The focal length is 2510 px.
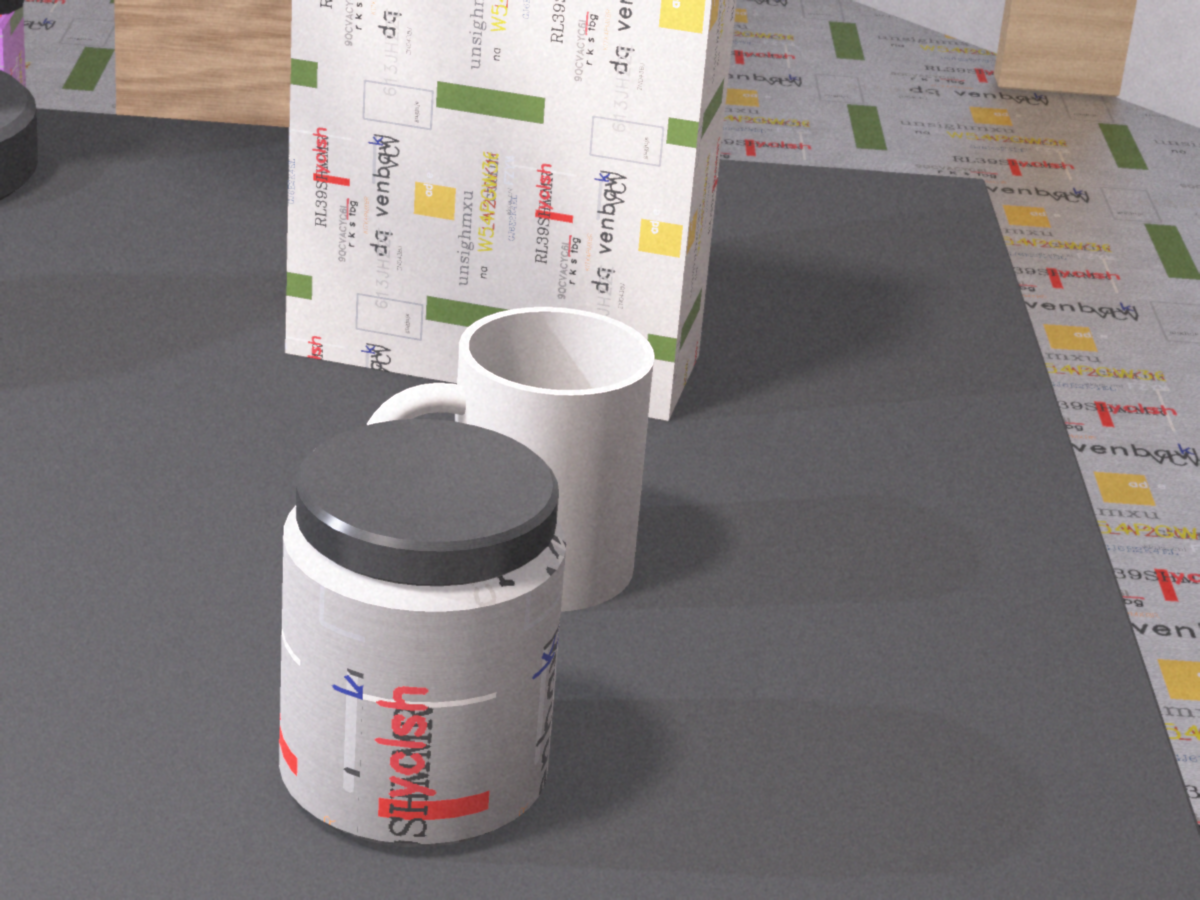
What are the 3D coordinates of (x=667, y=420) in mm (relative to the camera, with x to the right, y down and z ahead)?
(27, -12, 1021)

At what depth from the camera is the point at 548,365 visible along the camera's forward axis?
2.998 ft

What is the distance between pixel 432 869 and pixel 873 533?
0.881 feet

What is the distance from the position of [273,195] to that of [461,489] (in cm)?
48.6

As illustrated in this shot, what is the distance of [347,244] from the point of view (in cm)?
101.8

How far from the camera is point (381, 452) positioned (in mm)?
756

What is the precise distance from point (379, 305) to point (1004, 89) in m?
2.644

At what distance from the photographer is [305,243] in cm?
102.2

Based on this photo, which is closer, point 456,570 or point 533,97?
point 456,570

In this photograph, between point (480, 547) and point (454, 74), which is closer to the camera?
point (480, 547)

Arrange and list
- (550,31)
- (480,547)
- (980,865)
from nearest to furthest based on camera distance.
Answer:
(480,547) → (980,865) → (550,31)

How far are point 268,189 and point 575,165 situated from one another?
26.6cm

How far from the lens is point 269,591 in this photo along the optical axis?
0.886 metres

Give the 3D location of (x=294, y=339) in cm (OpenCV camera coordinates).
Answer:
(-12.7, -4.6, 104.4)

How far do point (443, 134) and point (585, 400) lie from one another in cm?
18.2

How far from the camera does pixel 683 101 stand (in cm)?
95.7

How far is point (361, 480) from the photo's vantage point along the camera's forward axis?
74.0 centimetres

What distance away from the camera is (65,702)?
817mm

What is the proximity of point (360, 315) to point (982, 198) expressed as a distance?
37.5 cm

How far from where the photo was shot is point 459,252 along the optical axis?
100.8 cm

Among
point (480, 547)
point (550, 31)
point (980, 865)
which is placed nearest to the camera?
point (480, 547)

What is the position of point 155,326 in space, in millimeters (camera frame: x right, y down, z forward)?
(-188, -52, 1062)

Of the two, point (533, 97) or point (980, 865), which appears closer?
point (980, 865)
